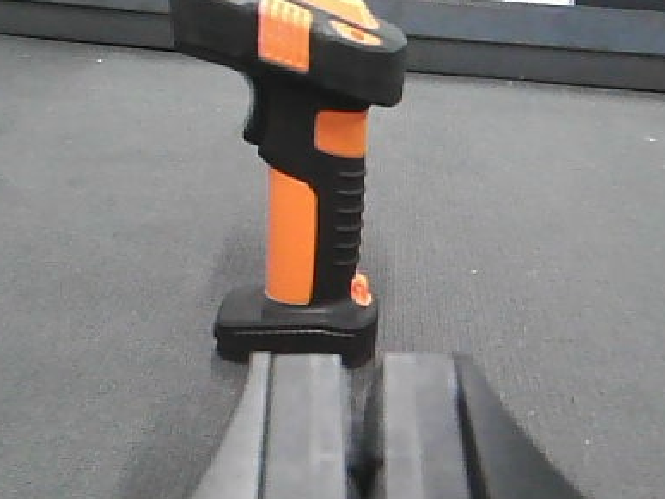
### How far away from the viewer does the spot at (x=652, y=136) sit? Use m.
0.775 metres

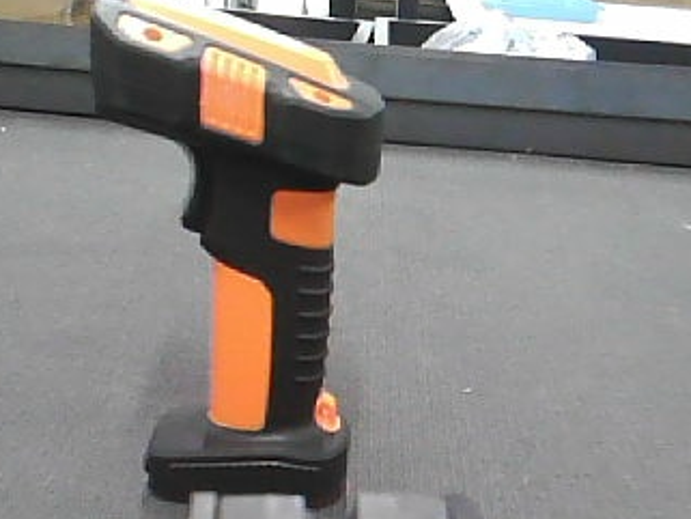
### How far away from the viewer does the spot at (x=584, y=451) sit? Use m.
0.472 metres

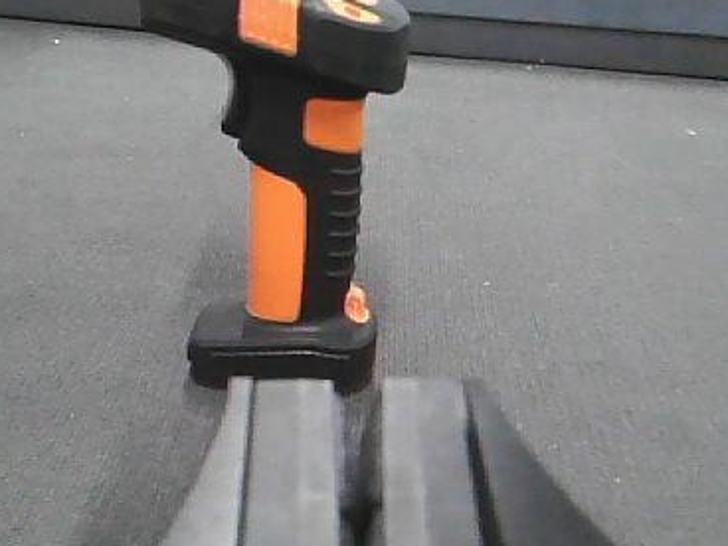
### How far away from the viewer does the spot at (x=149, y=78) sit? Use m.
0.808 metres

